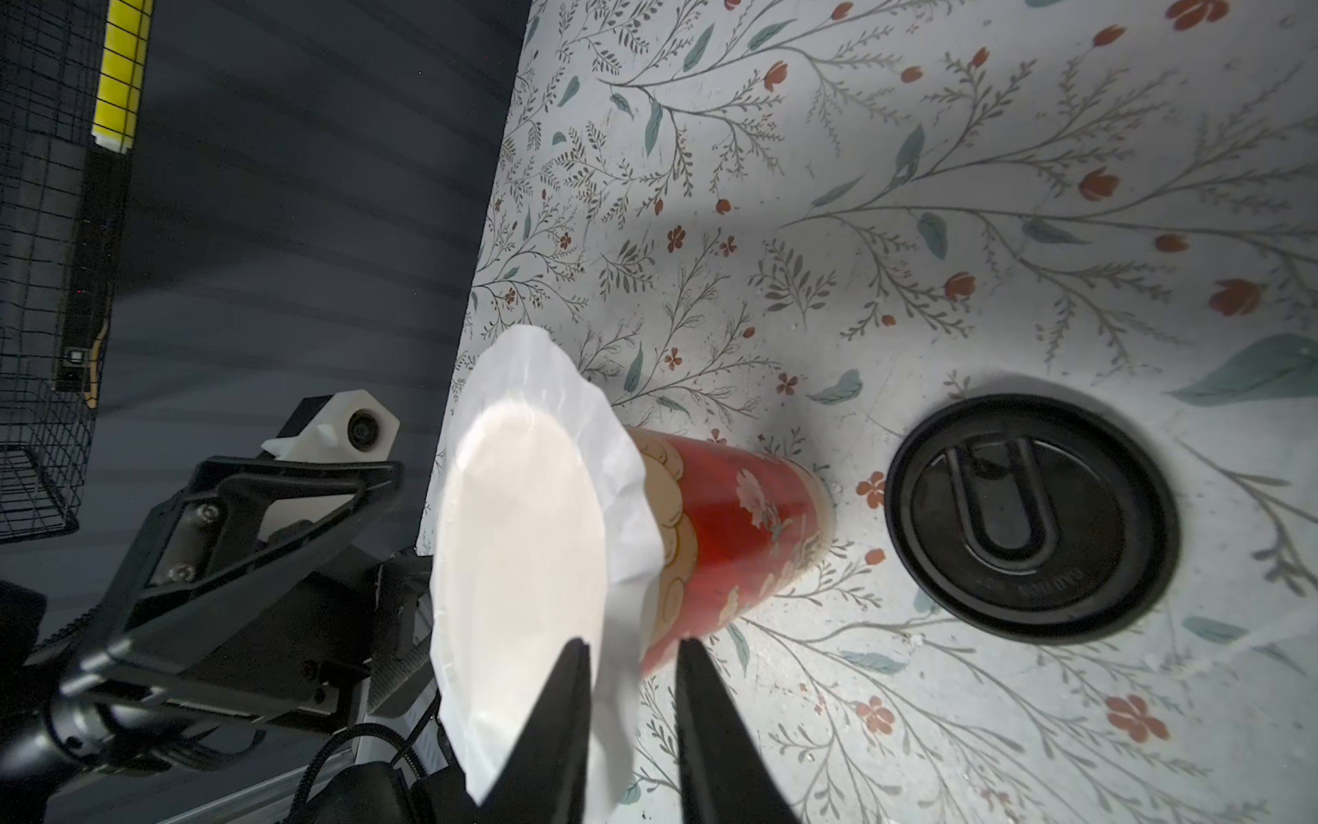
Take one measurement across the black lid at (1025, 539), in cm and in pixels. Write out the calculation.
True size: about 8.8 cm
Edge pixels: (1001, 634), (1061, 402)
Size in the image = sqrt((1061 - 1001)^2 + (634 - 402)^2) = 240 px
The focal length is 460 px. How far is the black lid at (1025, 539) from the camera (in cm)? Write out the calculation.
Depth = focal length * true size / size in the image = 460 * 8.8 / 240 = 16.9 cm
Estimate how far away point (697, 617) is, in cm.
13.4
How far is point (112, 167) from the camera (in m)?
0.269
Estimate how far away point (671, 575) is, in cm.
12.1
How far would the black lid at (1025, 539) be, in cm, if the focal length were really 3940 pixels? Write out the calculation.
Depth = focal length * true size / size in the image = 3940 * 8.8 / 240 = 144.5 cm
